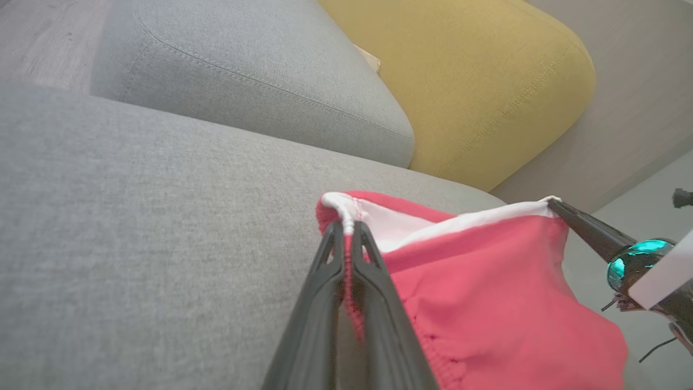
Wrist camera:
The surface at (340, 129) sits 45.6 centimetres from the camera.
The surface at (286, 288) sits 12.2 centimetres from the camera.
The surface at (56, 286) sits 7.9 centimetres from the camera.
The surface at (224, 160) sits 16.3 centimetres from the camera.
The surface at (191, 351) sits 8.7 centimetres from the camera.
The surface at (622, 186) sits 61.2 centimetres from the camera.
